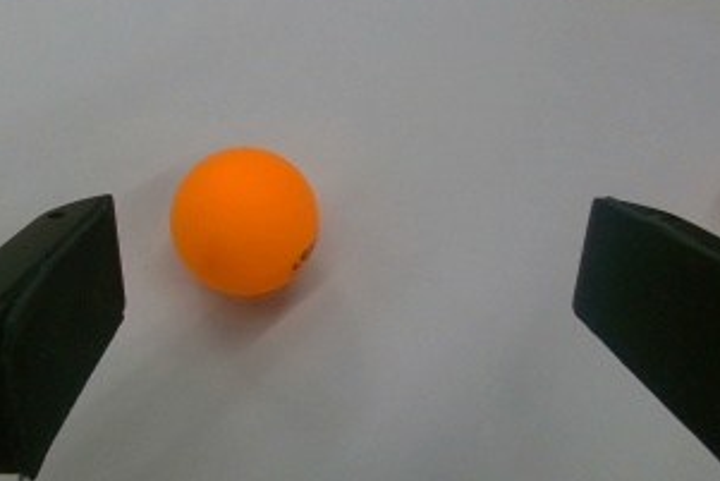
1. Teleop here, how wide is the orange ball near (242, 209) so I can set the jaws?
0.038 metres
2. How far does the camera sit from the orange ball near (242, 209)?
0.129 metres
